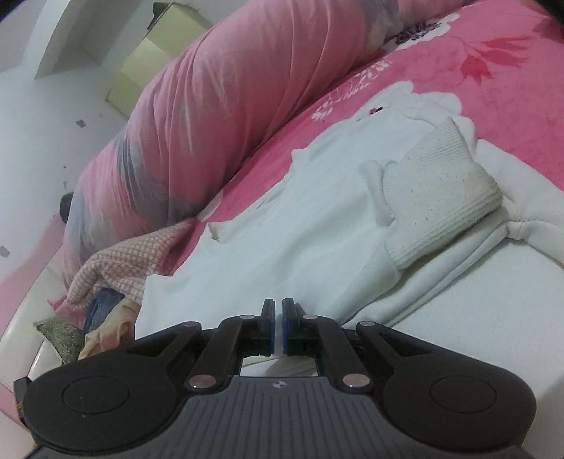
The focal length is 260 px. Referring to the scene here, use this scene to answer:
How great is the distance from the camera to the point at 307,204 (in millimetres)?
201

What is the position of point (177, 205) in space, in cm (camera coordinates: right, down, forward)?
(-23.6, -8.7, 56.7)

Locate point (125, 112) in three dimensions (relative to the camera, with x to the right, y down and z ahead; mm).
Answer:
(-1329, -1123, 1769)

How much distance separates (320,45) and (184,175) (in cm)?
37.5

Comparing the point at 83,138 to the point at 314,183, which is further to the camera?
the point at 83,138

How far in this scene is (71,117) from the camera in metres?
1.373

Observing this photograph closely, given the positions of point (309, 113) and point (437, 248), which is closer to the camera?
point (437, 248)

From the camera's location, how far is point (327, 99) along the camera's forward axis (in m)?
0.421

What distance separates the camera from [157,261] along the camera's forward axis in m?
0.490

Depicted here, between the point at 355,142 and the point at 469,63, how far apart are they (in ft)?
0.579

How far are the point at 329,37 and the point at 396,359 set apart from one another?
1.661 ft

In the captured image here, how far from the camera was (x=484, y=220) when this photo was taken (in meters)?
0.083

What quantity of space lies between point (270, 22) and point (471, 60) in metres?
0.341

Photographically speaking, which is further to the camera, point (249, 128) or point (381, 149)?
point (249, 128)

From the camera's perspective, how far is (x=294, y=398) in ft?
0.170

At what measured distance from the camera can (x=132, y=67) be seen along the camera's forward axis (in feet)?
4.910

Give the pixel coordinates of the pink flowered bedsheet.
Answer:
[494,99]

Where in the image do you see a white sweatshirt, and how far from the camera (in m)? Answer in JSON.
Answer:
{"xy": [317, 226], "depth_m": 0.154}

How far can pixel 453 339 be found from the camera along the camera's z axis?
0.244 ft
